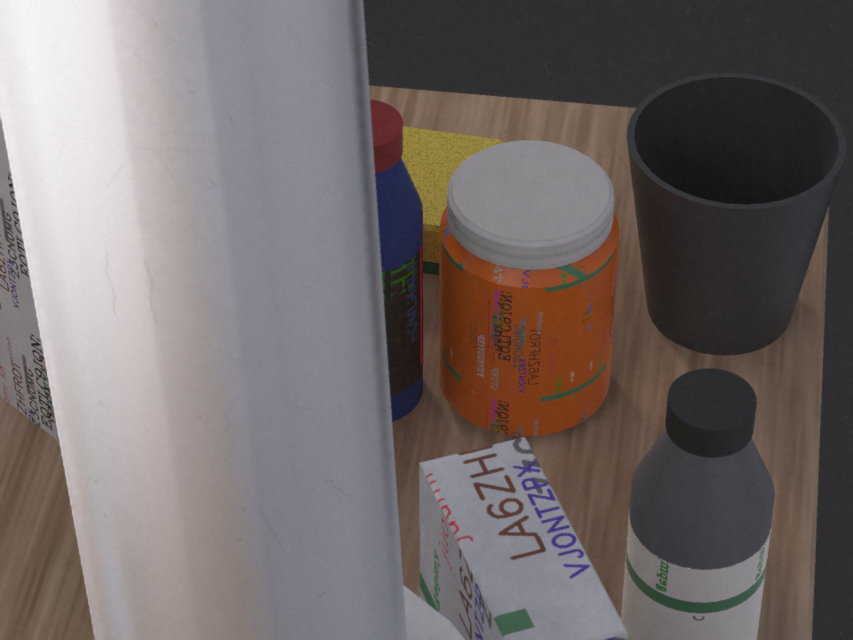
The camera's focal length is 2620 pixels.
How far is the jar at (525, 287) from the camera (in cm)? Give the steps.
Actual size: about 6.9 cm
Edges: (440, 287), (615, 289)
Size in the image = sqrt((615 - 440)^2 + (289 - 287)^2) = 175 px
Depth = focal length * actual size / size in the image = 2620 * 6.9 / 175 = 103.3 cm
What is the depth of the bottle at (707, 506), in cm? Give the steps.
Actual size: about 4.9 cm
Edges: (630, 501), (772, 511)
Size in the image = sqrt((772 - 630)^2 + (511 - 501)^2) = 142 px
Depth = focal length * actual size / size in the image = 2620 * 4.9 / 142 = 90.4 cm
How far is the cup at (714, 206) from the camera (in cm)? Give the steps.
Actual size: about 11.6 cm
Edges: (670, 339), (758, 76)
Size in the image = sqrt((758 - 670)^2 + (339 - 76)^2) = 277 px
Depth = focal length * actual size / size in the image = 2620 * 11.6 / 277 = 109.7 cm
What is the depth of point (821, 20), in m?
2.684
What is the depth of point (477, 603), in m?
0.775
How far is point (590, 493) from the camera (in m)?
1.047
